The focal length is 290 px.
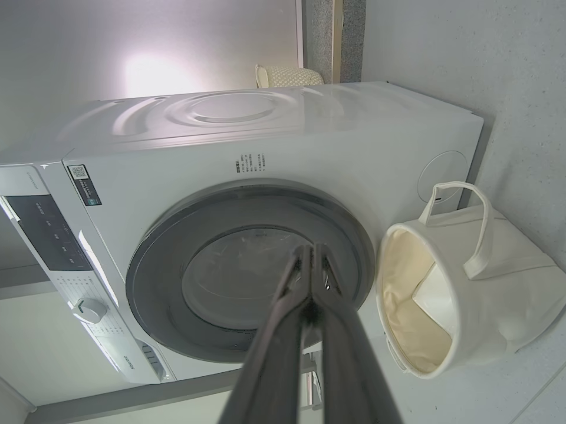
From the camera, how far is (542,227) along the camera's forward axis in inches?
17.39

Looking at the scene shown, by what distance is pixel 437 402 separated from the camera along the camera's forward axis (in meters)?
0.87

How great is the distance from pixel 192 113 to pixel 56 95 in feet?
3.08

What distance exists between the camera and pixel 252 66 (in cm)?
124.0

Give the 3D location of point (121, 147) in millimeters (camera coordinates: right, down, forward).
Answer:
(-245, -98, 463)

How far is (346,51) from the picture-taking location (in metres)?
0.99

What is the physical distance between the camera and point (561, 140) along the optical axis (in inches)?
15.52

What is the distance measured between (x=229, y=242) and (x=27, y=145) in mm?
370

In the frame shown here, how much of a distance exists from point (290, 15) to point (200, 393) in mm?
2523

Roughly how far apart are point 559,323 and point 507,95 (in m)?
0.41

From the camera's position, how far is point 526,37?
1.425ft

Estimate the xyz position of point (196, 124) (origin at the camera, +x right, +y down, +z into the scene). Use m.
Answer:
(-0.157, -0.158, 0.541)

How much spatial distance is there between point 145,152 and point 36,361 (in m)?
2.11

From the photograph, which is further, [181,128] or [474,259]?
[181,128]

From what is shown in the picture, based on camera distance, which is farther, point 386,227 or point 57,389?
point 57,389

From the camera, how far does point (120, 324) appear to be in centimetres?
62.2

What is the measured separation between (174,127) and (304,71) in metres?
0.84

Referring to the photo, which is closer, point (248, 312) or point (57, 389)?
point (248, 312)

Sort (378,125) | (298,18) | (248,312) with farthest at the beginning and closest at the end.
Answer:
(298,18) > (248,312) > (378,125)

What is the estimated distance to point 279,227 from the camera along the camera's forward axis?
0.52 m

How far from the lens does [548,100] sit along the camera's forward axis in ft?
1.34

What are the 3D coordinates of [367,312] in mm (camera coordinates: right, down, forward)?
(208, 253, 706)

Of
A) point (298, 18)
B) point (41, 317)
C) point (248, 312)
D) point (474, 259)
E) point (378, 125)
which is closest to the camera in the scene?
point (474, 259)
